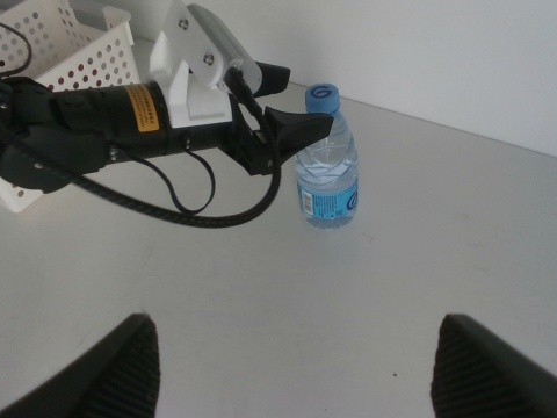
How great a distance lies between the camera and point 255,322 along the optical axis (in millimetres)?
522

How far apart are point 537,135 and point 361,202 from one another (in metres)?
0.23

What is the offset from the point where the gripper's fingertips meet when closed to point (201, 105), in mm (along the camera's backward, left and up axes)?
(-269, 62, 108)

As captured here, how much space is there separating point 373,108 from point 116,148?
444 millimetres

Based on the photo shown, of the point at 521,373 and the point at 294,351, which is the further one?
the point at 294,351

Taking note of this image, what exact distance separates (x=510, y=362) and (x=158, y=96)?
13.27 inches

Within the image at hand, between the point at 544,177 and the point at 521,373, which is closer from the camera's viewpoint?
the point at 521,373

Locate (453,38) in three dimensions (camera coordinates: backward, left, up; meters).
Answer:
(-0.604, -0.199, 0.193)

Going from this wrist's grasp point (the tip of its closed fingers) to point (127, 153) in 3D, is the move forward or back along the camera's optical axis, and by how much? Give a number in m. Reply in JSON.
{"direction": "forward", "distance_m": 0.264}

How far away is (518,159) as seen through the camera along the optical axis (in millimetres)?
633

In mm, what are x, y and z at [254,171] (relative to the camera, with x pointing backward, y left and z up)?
(-418, 19, 30)

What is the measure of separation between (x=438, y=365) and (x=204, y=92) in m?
0.31

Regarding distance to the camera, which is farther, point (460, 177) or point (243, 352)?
point (460, 177)

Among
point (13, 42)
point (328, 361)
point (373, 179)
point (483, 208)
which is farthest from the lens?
point (13, 42)

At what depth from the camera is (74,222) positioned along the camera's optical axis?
64.0 centimetres

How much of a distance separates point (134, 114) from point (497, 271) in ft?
1.25

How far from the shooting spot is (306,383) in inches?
18.70

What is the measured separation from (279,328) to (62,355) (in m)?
0.21

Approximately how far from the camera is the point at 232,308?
0.54 meters

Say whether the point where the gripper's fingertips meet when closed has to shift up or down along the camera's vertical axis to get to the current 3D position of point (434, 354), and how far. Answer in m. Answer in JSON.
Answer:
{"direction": "down", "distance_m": 0.101}

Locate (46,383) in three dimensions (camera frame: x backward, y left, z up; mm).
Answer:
(-84, 37, -28)

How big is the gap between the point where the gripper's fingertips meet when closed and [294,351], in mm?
392

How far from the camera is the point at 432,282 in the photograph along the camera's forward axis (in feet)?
1.74

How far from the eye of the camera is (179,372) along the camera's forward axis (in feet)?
1.62

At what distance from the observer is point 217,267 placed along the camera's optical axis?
0.57m

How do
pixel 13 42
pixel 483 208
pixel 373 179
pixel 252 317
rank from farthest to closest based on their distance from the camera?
pixel 13 42 > pixel 373 179 > pixel 483 208 > pixel 252 317

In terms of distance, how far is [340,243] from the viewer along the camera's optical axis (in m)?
0.58
